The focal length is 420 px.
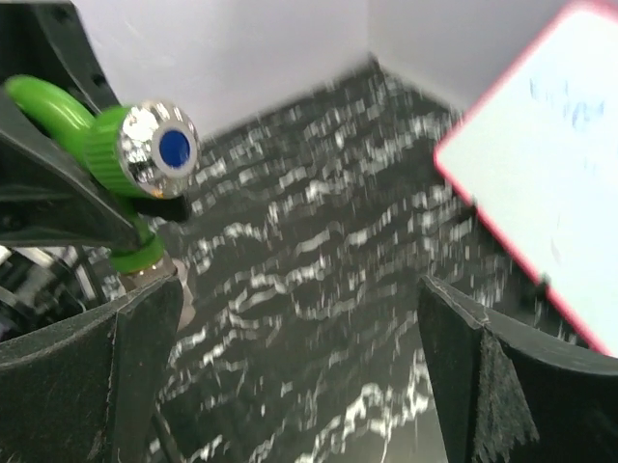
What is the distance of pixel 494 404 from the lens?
0.084m

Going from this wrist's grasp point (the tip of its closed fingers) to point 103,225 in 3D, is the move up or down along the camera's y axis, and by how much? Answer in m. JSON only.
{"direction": "up", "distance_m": 0.022}

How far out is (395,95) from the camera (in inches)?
34.01

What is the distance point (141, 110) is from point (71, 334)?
0.096 metres

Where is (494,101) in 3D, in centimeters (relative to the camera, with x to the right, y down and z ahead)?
(28.3, -19.7, 62.8)

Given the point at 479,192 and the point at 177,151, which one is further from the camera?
the point at 479,192

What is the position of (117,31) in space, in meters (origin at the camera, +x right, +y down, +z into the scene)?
(-0.304, -0.318, 0.668)

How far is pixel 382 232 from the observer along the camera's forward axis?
626 millimetres

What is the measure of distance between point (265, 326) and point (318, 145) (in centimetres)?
37.7

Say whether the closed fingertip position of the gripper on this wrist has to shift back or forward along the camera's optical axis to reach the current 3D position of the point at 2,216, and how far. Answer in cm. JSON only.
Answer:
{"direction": "forward", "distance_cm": 4.6}

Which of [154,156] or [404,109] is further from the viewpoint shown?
[404,109]

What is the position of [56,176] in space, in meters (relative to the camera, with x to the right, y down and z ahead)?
(-0.106, -0.023, 0.177)

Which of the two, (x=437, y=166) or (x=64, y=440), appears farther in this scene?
(x=437, y=166)

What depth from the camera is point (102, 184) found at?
0.178 metres

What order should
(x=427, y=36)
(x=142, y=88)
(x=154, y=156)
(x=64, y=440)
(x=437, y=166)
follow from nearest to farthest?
(x=64, y=440) → (x=154, y=156) → (x=437, y=166) → (x=142, y=88) → (x=427, y=36)

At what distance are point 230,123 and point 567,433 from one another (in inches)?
33.26

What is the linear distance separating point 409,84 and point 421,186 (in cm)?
31.6

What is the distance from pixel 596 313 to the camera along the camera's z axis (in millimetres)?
459

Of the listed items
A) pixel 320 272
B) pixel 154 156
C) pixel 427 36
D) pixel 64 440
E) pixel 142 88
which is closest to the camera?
pixel 64 440

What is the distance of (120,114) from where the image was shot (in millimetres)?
161

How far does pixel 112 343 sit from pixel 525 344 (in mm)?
91

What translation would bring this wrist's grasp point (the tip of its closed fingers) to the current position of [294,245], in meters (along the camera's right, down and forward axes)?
(-0.018, 0.002, 0.477)

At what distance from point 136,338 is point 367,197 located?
0.590 meters

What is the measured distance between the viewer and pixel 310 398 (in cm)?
47.5

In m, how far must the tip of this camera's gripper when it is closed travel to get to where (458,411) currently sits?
0.067

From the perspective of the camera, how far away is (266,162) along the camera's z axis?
757 millimetres

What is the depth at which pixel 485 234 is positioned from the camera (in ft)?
1.995
